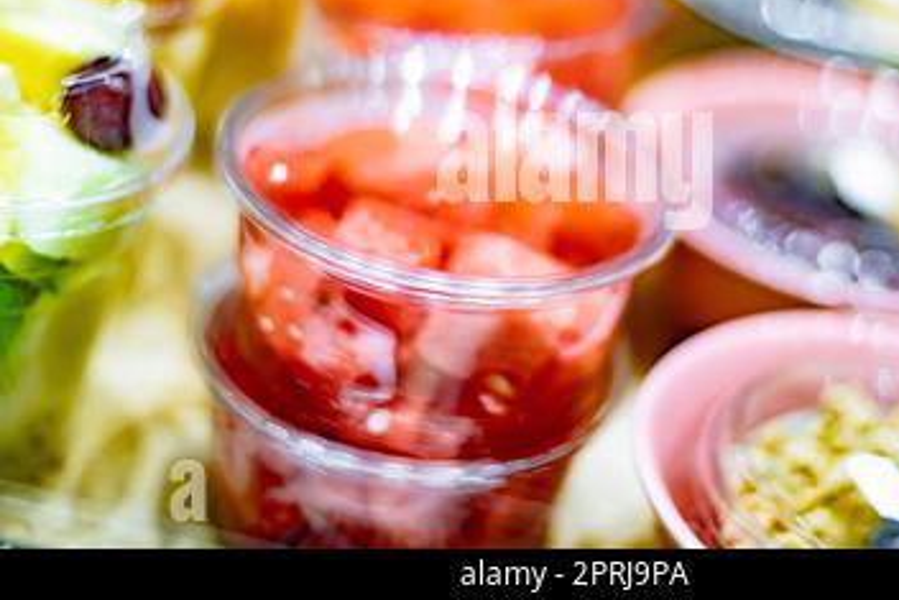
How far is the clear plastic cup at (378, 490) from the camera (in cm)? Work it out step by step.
Endpoints: (198, 333), (562, 486)
Physical size ≈ 7.9 cm
Size in pixels = sqrt((562 - 198)^2 + (486 - 333)^2) = 395 px
Focal length ≈ 3050 px
Depth = focal length * physical size / size in pixels = 3050 * 7.9 / 395 = 61.0 cm
